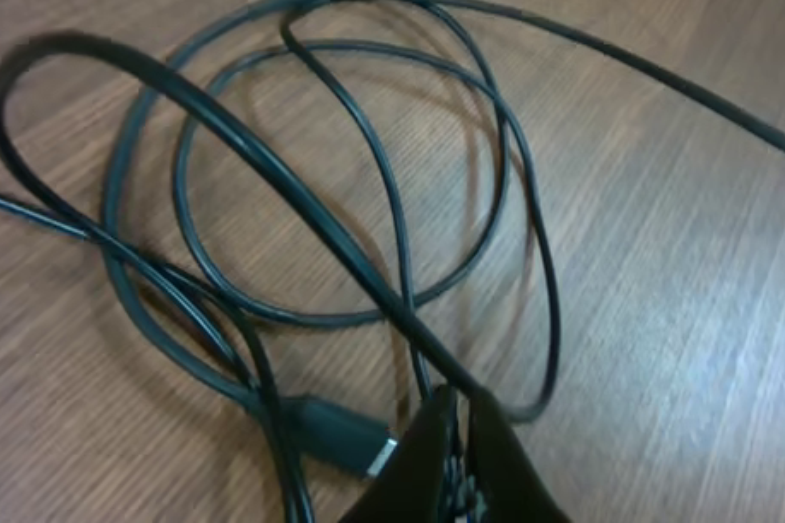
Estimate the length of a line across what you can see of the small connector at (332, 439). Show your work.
Actual size ≈ 1.4 cm
Edge pixels: (323, 462), (344, 409)
Apparent size = √((344 - 323)² + (462 - 409)²) = 57 px
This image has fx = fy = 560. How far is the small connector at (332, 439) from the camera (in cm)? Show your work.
Depth = focal length × actual size / apparent size = 560 × 1.4 / 57 = 13.8 cm
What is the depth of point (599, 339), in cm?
20.3
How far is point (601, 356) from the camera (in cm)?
20.0
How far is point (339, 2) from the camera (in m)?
0.219
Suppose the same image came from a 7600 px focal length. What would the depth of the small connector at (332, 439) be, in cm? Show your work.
Depth = focal length × actual size / apparent size = 7600 × 1.4 / 57 = 186.7 cm
